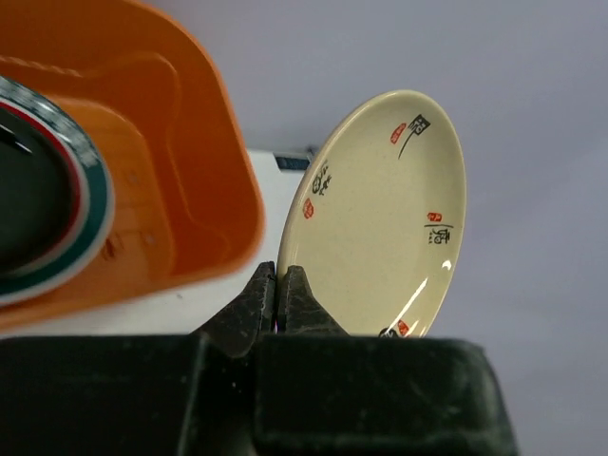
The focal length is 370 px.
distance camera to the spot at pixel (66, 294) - 34.7 cm.
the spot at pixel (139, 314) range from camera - 41.0 cm.
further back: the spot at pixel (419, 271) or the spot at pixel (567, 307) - The spot at pixel (567, 307).
